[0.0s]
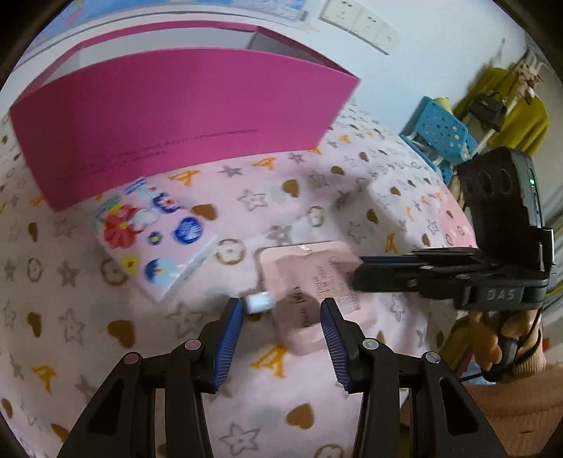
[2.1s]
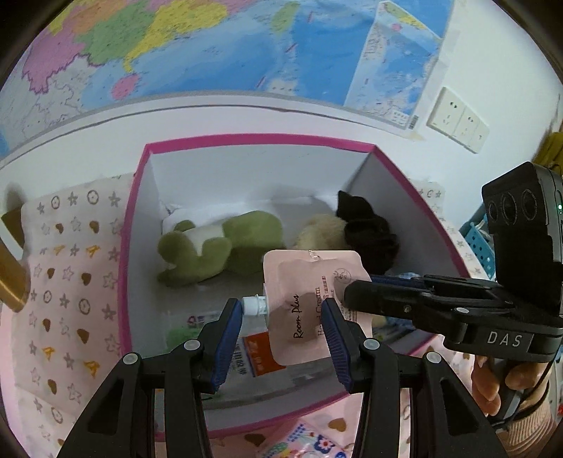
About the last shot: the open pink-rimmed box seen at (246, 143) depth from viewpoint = 21.1 cm.
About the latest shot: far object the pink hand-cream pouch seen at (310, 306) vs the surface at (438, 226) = The surface at (438, 226).
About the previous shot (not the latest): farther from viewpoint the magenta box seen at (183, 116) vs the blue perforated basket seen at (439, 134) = The blue perforated basket.
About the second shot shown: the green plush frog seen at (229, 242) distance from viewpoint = 17.7 cm.
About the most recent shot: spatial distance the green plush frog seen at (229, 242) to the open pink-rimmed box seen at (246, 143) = 11.3 cm.
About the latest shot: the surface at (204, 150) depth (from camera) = 20.0 cm.
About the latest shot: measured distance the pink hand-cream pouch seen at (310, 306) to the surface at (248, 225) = 9.9 cm.
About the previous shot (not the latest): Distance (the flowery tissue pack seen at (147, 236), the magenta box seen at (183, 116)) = 8.7 cm.
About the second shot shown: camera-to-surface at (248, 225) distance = 19.2 cm.
